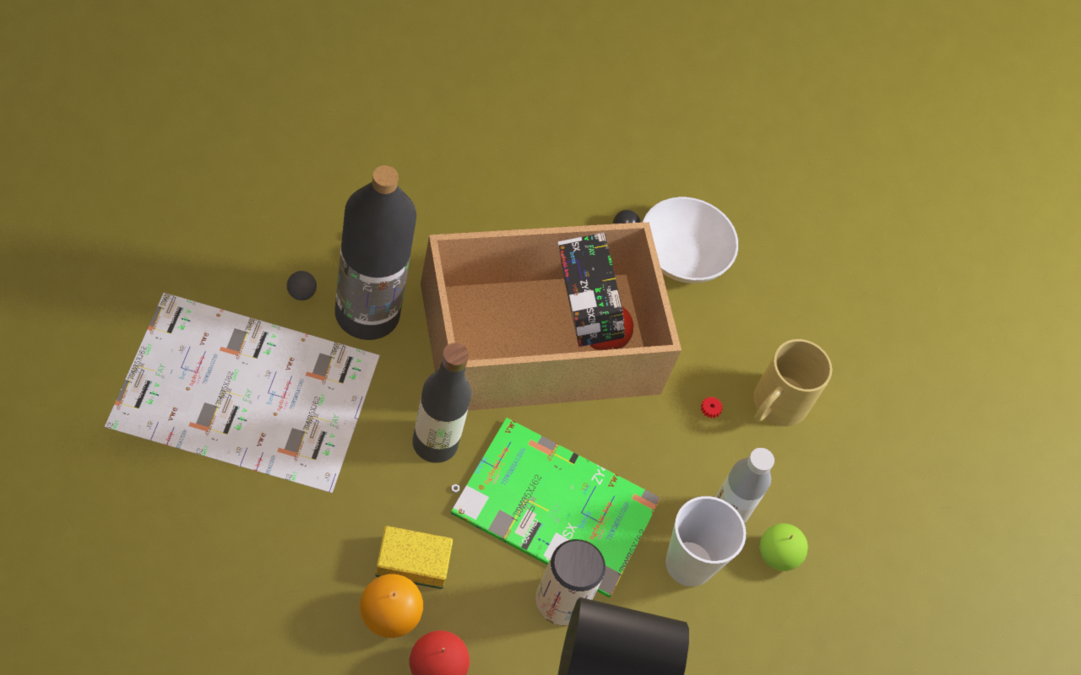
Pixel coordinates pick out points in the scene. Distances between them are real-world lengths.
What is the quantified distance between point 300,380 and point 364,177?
1.116ft

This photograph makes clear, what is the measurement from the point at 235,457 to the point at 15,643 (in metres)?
0.343

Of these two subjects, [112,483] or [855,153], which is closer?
[112,483]

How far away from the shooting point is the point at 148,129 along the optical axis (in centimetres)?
225.5

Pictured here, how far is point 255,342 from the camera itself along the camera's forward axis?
6.923 ft

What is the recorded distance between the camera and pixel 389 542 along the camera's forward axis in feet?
6.435

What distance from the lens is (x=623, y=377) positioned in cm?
210.7

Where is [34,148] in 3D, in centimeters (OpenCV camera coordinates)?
(-69.6, -26.0, 220.9)

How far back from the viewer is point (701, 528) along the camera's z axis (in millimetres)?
2033

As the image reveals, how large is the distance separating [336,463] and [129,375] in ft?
0.951

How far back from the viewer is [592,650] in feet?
3.919

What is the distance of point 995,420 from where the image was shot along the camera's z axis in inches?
88.03

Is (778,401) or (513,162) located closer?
(778,401)

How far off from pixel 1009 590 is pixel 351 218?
980mm

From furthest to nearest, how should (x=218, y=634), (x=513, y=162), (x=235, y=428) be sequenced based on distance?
(x=513, y=162), (x=235, y=428), (x=218, y=634)

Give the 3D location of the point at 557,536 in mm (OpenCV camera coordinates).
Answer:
(22, 251, 2030)

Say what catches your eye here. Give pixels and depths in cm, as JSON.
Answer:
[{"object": "gear", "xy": [708, 407], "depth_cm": 216.1}, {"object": "ball", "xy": [301, 285], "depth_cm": 212.3}]

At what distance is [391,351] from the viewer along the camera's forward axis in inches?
84.14
